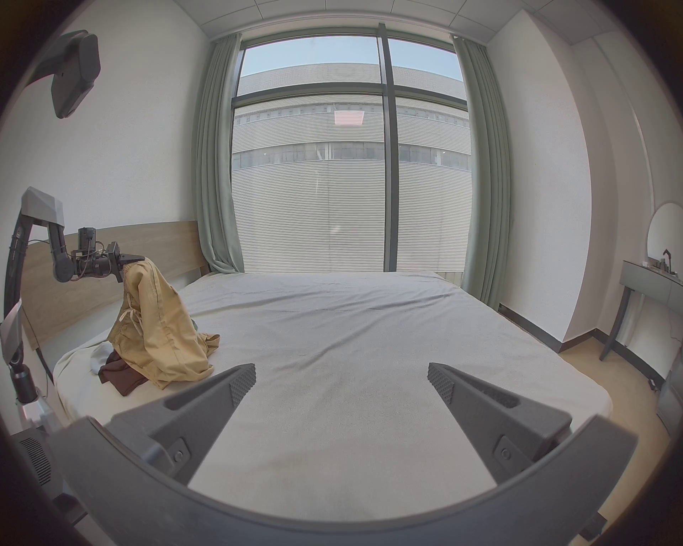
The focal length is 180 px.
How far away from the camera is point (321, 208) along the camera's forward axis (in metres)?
1.50

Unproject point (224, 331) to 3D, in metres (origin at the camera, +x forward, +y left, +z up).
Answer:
(0.629, 0.455, -0.230)

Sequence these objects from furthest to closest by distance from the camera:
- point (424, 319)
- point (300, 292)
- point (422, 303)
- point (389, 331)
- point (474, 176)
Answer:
point (474, 176)
point (300, 292)
point (422, 303)
point (424, 319)
point (389, 331)

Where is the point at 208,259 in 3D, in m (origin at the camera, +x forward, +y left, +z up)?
(1.340, 1.115, 0.112)

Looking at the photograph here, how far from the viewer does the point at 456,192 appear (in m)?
1.35

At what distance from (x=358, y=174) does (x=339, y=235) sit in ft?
1.77

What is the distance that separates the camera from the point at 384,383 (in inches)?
16.38

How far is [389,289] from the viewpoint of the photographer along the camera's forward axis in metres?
1.09

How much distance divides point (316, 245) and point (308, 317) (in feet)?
3.02

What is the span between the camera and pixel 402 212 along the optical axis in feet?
4.63

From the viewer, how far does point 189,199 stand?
47.88 inches

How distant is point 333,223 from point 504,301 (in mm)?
1729

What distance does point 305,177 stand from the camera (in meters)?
1.43

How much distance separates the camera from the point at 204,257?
136.1 centimetres

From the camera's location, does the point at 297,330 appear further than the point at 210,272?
No

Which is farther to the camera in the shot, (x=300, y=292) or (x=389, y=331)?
(x=300, y=292)

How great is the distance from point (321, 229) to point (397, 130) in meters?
1.04

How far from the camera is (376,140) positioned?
4.459ft

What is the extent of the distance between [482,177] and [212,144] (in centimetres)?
226.0

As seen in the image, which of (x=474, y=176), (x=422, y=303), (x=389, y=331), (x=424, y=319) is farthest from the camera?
(x=474, y=176)

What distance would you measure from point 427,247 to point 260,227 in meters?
1.46

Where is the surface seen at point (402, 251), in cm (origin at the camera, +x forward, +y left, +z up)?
(148.6, -50.8, 17.6)

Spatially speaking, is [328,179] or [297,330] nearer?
[297,330]
